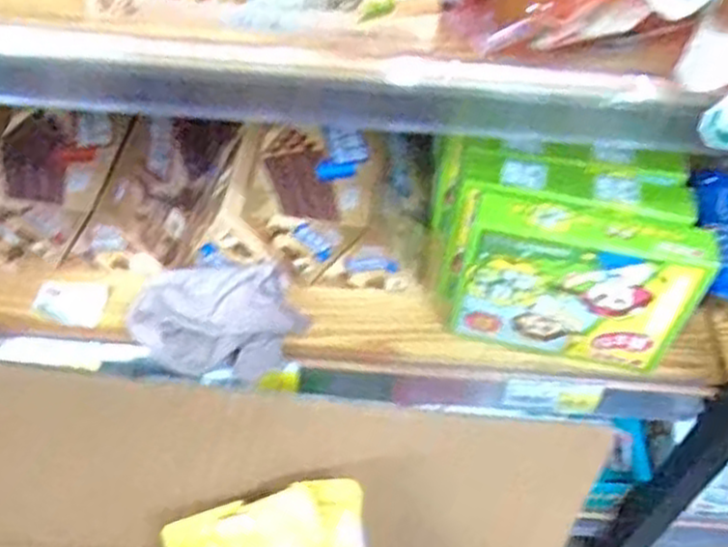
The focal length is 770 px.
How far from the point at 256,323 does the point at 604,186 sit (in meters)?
0.287

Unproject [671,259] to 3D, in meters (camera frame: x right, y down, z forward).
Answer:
(0.216, -0.010, 0.545)

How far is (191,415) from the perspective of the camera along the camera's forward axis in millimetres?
334

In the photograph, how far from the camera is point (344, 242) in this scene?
63.9cm

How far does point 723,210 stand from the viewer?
2.207ft

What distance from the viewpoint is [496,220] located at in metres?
0.556

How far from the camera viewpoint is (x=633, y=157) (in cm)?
61.4

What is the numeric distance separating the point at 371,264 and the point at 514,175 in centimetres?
14.4

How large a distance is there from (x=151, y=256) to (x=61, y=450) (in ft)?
1.131

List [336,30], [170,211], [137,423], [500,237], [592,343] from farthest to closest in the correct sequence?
[170,211]
[592,343]
[500,237]
[336,30]
[137,423]

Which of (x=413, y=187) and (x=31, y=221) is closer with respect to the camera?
(x=31, y=221)

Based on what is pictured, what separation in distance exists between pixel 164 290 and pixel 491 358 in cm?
27.9

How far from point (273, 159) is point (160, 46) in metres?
0.257

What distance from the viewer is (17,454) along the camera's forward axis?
0.333m

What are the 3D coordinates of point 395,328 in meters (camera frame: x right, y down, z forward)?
(0.027, 0.047, 0.666)

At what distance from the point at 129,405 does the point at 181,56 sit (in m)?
0.193

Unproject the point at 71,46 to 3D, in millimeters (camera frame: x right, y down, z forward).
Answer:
(-157, -122, 417)

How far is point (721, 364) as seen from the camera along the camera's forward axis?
0.654 metres

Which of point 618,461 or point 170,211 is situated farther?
point 618,461

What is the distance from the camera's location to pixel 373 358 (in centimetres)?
65.8

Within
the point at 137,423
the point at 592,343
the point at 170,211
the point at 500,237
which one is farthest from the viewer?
the point at 170,211

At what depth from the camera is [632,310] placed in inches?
23.15

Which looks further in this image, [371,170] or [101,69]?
[371,170]
